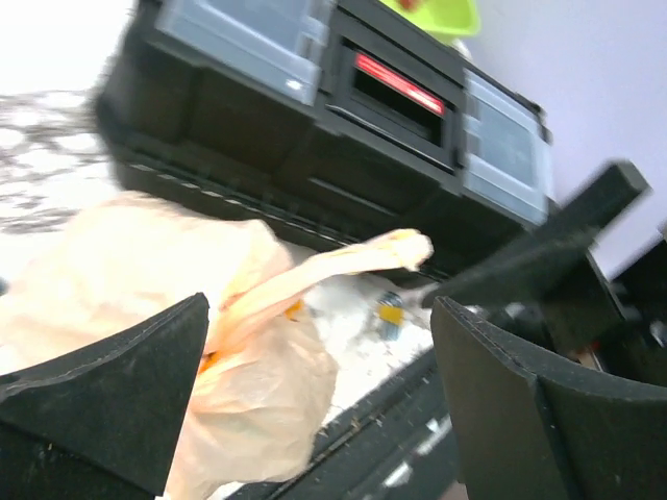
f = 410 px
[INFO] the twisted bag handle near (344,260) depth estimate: 8 inches
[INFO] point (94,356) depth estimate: 3 inches
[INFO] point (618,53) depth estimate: 26 inches
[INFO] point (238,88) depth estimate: 10 inches
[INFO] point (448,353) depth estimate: 5 inches
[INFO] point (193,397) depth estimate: 8 inches
